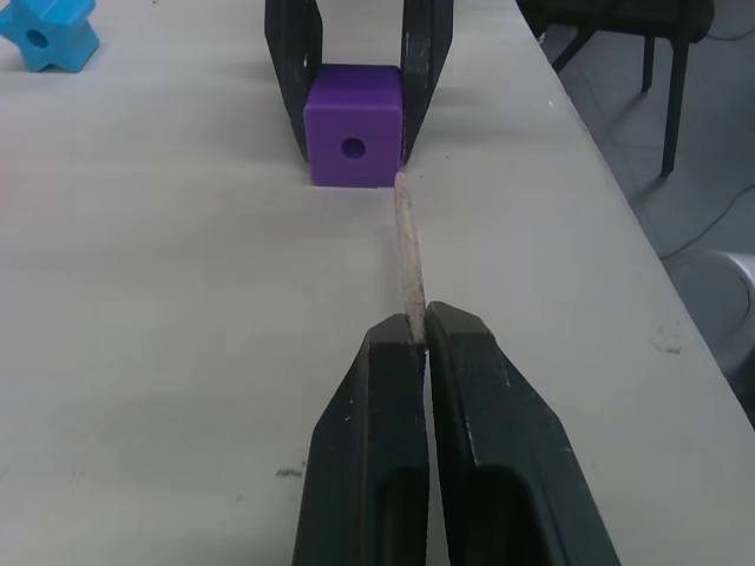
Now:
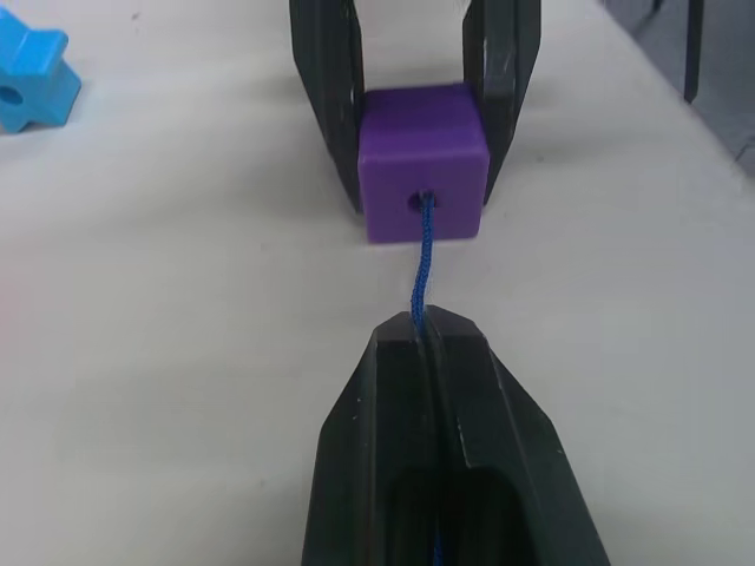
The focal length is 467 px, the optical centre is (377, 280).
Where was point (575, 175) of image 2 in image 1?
[485, 157]
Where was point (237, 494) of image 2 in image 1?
[171, 337]
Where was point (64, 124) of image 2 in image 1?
[79, 71]
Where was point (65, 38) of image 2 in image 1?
[93, 3]
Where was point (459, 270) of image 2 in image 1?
[377, 210]
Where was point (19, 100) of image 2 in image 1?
[44, 44]
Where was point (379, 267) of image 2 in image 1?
[315, 201]
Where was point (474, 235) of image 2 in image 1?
[393, 184]
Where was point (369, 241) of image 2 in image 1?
[312, 182]
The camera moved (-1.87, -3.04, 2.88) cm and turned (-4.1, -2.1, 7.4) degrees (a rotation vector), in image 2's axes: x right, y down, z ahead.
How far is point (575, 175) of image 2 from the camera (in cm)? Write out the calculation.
Same point in image 1: (485, 157)
Lens distortion: small
Corrected for the turn = (485, 157) rotated by (4.1, 2.1, -7.4) degrees = (486, 105)
Disparity in x = 486 − 575 = -89 px
Pixels from centre = 486 − 377 = 109 px
Depth = (focal length × move right − pixels from centre × move ahead) ÷ disparity = (467 × (-1.87) − 109 × 2.88) ÷ (-89) = (-873.29 − 313.92) ÷ (-89) = -1187.21 ÷ (-89) = 13.3 cm
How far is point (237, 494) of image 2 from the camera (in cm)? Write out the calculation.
Same point in image 1: (171, 337)
Lens distortion: small
Corrected for the turn = (171, 337) rotated by (4.1, 2.1, -7.4) degrees = (199, 327)
Disparity in y = 327 − 494 = -167 px
Pixels from centre = 327 − 280 = 47 px
Depth = (focal length × move down − pixels from centre × move ahead) ÷ disparity = (467 × (-3.04) − 47 × 2.88) ÷ (-167) = (-1419.68 − 135.36) ÷ (-167) = -1555.04 ÷ (-167) = 9.3 cm
